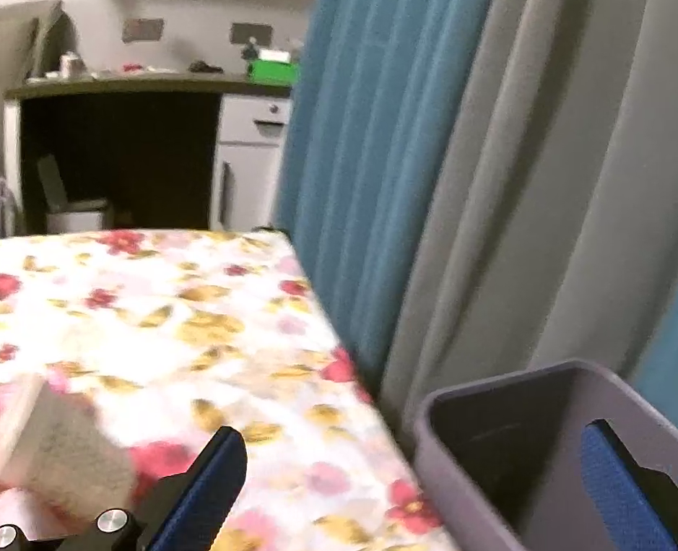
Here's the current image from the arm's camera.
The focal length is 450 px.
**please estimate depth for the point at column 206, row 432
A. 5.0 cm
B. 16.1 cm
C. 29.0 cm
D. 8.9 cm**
C

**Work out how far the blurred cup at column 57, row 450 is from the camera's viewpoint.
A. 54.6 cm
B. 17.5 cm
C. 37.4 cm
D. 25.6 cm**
B

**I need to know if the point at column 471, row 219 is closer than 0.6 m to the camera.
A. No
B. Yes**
B

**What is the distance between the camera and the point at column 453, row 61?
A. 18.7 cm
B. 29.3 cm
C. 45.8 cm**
C

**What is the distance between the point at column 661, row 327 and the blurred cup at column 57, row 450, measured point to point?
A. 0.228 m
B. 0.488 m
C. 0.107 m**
B

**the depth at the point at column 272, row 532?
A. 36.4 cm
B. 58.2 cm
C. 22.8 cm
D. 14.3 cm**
C

